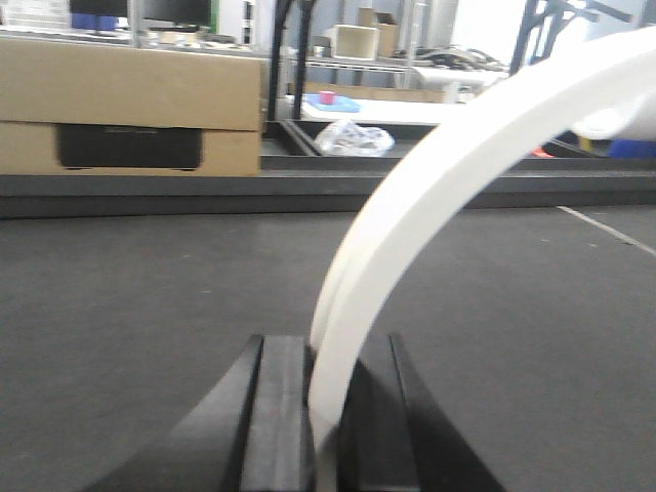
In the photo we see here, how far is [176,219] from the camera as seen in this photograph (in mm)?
913

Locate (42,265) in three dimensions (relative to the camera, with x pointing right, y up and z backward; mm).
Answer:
(-389, -60, -726)

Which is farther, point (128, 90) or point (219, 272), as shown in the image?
point (128, 90)

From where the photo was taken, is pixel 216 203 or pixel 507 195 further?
pixel 507 195

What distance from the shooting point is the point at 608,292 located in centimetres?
82.9

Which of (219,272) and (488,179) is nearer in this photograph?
(488,179)

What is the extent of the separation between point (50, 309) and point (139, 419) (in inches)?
9.10

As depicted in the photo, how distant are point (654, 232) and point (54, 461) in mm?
1174

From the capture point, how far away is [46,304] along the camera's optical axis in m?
0.640

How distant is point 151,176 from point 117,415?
47.9 centimetres

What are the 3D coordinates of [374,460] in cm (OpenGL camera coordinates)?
(0.8, -3.4, -7.2)

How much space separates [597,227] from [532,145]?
1161mm

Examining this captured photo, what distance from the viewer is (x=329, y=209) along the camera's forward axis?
101.9 centimetres

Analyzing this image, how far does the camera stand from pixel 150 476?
2.66 inches

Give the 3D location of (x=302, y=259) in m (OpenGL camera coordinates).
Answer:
(-0.021, -0.059, -0.820)

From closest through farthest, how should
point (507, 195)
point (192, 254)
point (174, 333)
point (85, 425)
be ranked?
1. point (85, 425)
2. point (174, 333)
3. point (192, 254)
4. point (507, 195)

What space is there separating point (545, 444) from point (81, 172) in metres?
0.785

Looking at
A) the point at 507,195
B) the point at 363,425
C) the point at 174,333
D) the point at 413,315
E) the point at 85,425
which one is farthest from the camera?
the point at 507,195

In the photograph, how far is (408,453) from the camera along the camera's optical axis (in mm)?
74

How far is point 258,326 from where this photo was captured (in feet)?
2.109

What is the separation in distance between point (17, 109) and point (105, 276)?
322 mm

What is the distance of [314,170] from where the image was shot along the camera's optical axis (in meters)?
1.205

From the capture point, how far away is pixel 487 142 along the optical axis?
8.2cm
